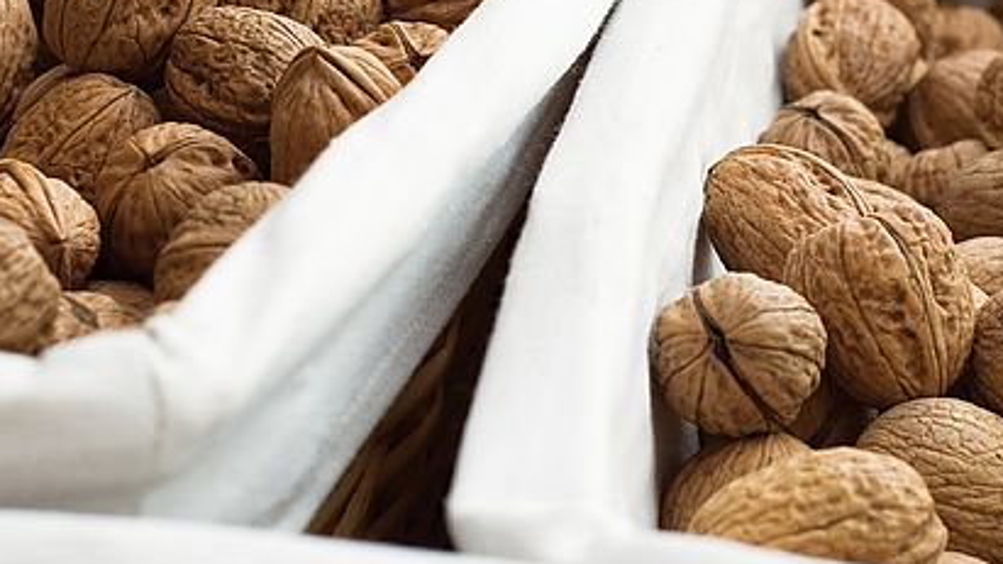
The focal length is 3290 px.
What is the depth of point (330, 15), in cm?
63.6
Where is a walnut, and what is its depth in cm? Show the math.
Position in the image: (833, 511)
Opposite edges: (701, 506), (940, 518)
Apparent span = √((940 - 701)² + (518 - 506)²) = 239 px
Physical span ≈ 4.1 cm
Depth = focal length · physical span / apparent span = 3290 · 4.1 / 239 = 56.4 cm
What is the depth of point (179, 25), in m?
0.634
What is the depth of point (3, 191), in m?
0.593
